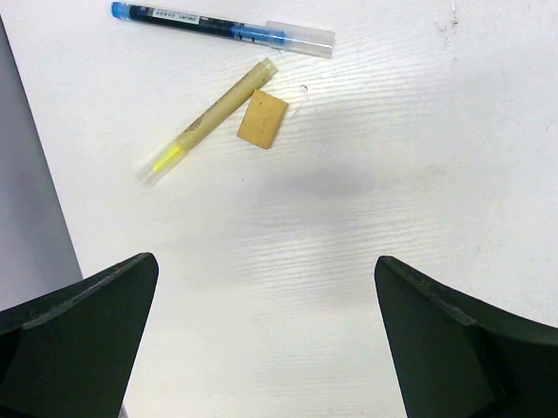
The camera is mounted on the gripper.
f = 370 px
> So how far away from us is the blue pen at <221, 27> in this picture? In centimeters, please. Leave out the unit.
23.1
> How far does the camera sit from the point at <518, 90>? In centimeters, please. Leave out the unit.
22.5
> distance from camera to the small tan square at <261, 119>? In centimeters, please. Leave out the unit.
23.6
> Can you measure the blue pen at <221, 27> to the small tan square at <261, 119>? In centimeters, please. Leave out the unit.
6.1
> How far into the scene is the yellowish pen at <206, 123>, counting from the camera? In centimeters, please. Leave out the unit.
24.4
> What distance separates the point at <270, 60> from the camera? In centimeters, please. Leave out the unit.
23.5
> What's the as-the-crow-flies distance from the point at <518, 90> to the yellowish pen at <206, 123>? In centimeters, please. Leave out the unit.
19.4
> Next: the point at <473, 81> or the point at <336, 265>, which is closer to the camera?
point at <473, 81>
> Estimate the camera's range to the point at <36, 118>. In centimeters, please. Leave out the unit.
26.5
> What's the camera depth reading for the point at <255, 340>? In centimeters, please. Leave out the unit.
28.5
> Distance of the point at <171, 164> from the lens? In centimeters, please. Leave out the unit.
25.8
